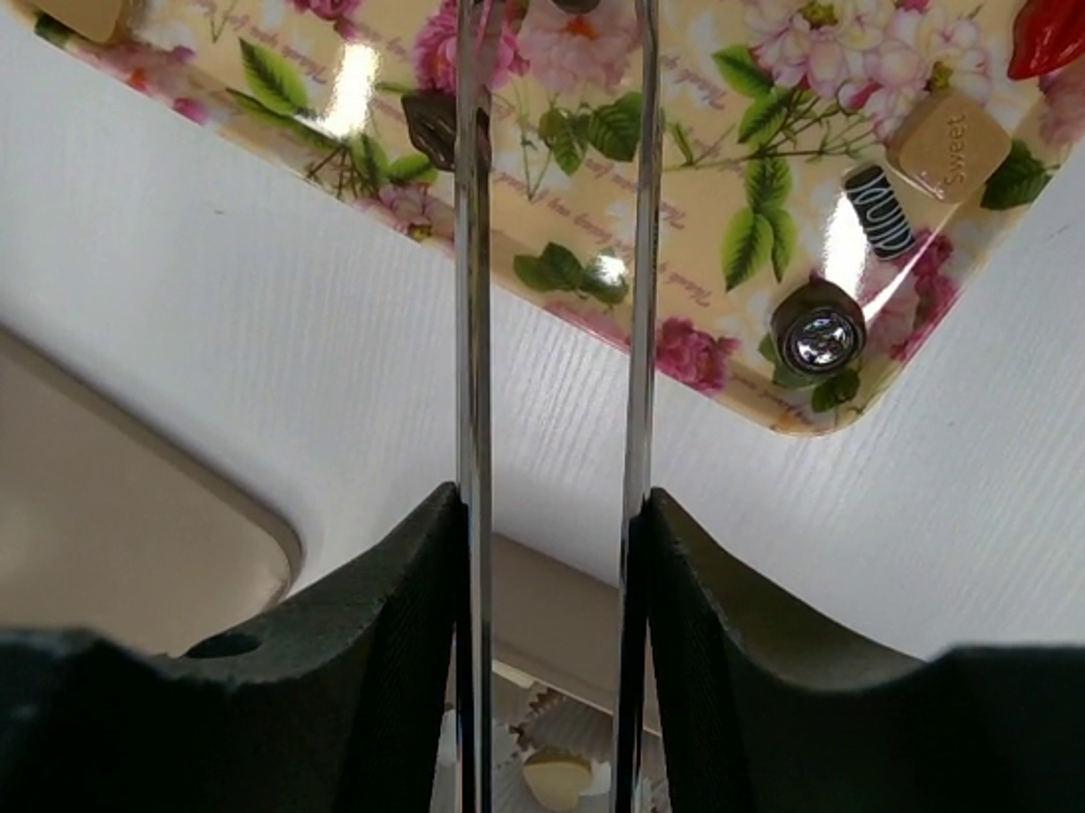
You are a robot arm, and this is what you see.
Estimate the real-world distance between the tray at <288, 40> and the golden-tan chocolate cube at <949, 145>.
A) 42 cm
B) 19 cm
B)
I need the width of the golden-tan chocolate cube at <949, 145>.
A) 5 cm
B) 3 cm
B)
Estimate how far from the lens the tray is.
A) 104 cm
B) 23 cm
C) 222 cm
D) 49 cm
B)
